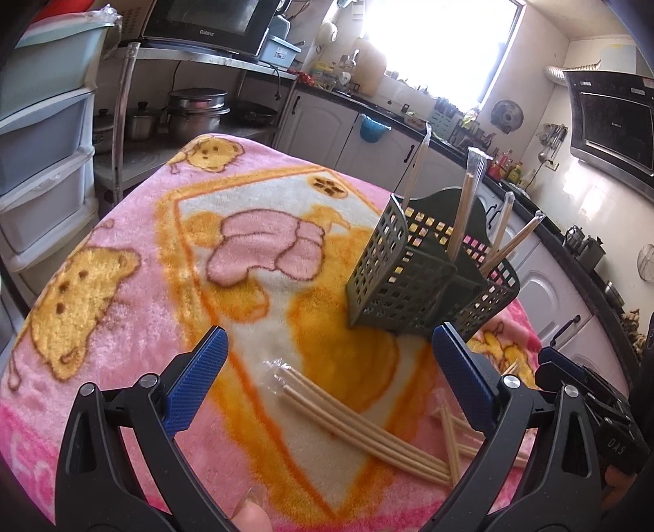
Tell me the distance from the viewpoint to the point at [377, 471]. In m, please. 0.145
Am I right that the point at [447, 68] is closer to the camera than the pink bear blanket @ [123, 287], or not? Nope
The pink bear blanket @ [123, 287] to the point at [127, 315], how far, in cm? 3.3
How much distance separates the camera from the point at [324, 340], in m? 0.231
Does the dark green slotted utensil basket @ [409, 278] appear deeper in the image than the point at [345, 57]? Nope
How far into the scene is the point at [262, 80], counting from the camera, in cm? 125.9
